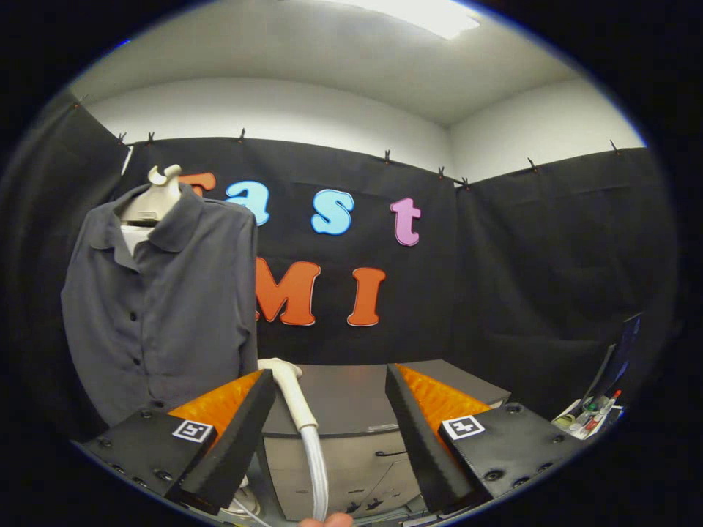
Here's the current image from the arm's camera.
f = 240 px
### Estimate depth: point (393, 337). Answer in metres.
1.289 metres

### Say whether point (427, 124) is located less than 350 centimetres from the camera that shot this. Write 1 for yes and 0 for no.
1

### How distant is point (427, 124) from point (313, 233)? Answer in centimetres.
225.3 centimetres

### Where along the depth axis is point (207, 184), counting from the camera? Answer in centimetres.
95.9 centimetres

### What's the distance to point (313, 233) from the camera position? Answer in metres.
1.145 metres

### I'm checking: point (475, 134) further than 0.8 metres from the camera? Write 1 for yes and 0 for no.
1

